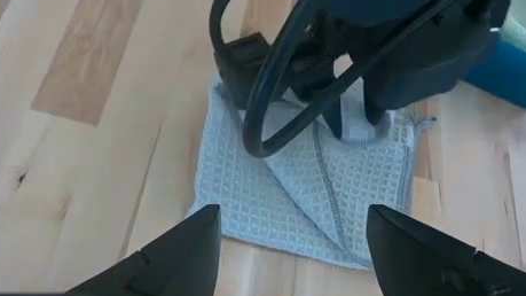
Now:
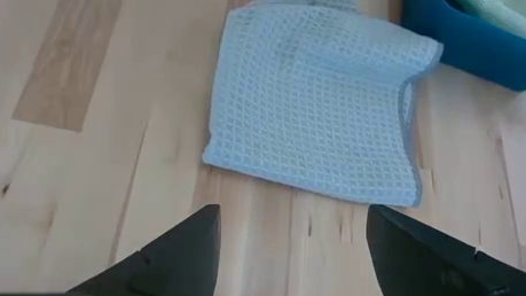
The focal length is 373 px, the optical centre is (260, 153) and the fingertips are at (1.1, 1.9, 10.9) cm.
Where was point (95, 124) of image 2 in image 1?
[111, 119]
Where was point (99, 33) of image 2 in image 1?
[119, 30]
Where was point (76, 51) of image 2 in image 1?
[95, 46]
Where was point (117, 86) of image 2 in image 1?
[134, 83]
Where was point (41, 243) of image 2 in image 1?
[55, 236]
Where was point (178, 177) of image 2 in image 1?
[189, 177]
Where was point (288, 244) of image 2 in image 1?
[293, 250]
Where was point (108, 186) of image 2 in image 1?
[121, 183]
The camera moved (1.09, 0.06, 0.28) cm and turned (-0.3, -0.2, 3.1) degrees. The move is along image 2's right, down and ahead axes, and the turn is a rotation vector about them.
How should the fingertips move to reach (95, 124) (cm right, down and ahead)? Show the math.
In image 1: (111, 119)
Lens distortion: small
Without the rotation = (111, 119) rotated by (0.3, 0.2, -3.1) degrees = (111, 125)
Shift in x = 111 - 95 = 16 px
Pixels from centre = 111 - 260 = -149 px
Depth = (focal length * move right - pixels from centre * move ahead) / shift = (373 * 1.09 - (-149) * 0.28) / 16 = (406.57 - (-41.72)) / 16 = 448.29 / 16 = 28.0 cm
Right of the camera = (x - centre x) * depth / focal length = (95 - 260) * 28.0 / 373 = -12.4 cm
Down from the camera = (y - centre y) * depth / focal length = (124 - 153) * 28.0 / 373 = -2.2 cm
From the fingertips = (right, down, depth) - fingertips = (-12.4, -2.2, 28.0) - (1.1, 1.9, 10.9) = (-13.5, -4.1, 17.1) cm
Would closing now pinch that exact spot? no
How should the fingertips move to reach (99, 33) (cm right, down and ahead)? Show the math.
In image 1: (119, 30)
Lens distortion: small
Without the rotation = (119, 30) rotated by (0.3, 0.2, -3.1) degrees = (114, 36)
Shift in x = 114 - 99 = 15 px
Pixels from centre = 114 - 260 = -146 px
Depth = (focal length * move right - pixels from centre * move ahead) / shift = (373 * 1.09 - (-146) * 0.28) / 15 = (406.57 - (-40.88)) / 15 = 447.45 / 15 = 29.8 cm
Right of the camera = (x - centre x) * depth / focal length = (99 - 260) * 29.8 / 373 = -12.9 cm
Down from the camera = (y - centre y) * depth / focal length = (33 - 153) * 29.8 / 373 = -9.6 cm
From the fingertips = (right, down, depth) - fingertips = (-12.9, -9.6, 29.8) - (1.1, 1.9, 10.9) = (-14.0, -11.5, 18.9) cm
Would closing now pinch that exact spot? no
